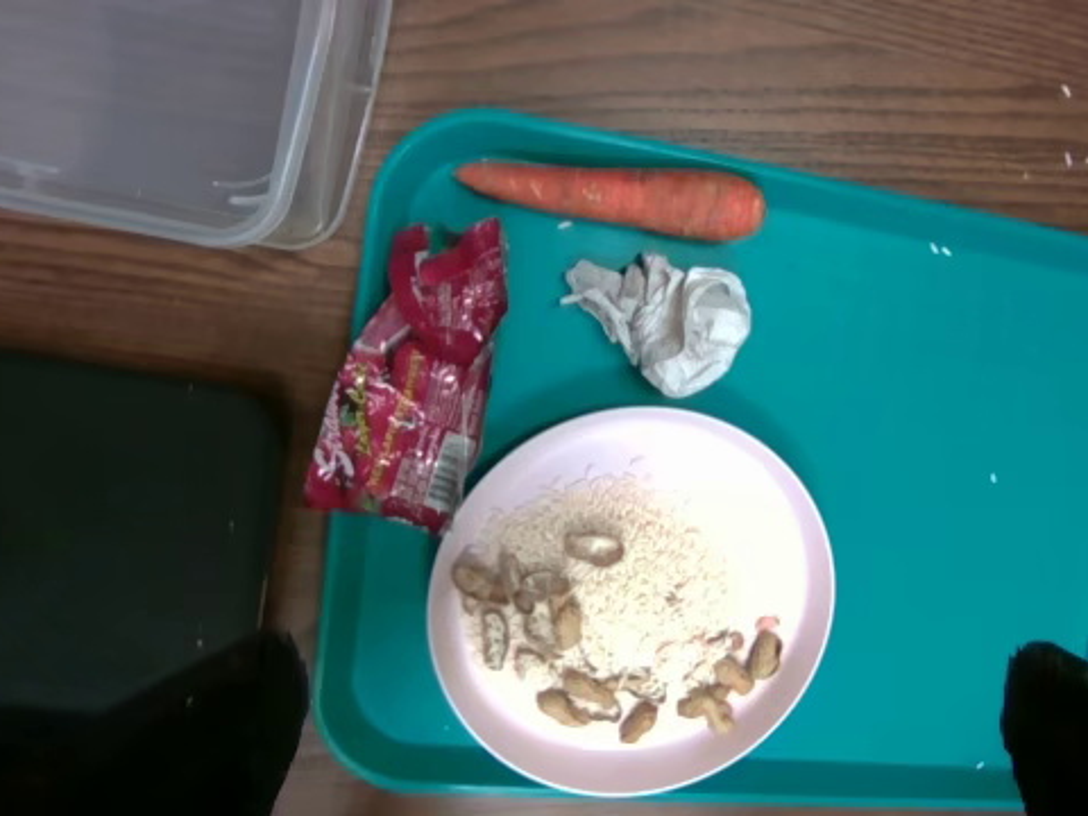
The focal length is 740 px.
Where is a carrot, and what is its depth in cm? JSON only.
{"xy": [703, 205], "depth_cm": 30.6}
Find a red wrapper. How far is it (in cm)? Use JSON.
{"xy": [400, 438], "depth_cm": 30.2}
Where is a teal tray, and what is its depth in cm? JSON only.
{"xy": [964, 381], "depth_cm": 37.0}
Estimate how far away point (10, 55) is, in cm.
28.0
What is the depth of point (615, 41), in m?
0.319
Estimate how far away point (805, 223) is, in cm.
34.4
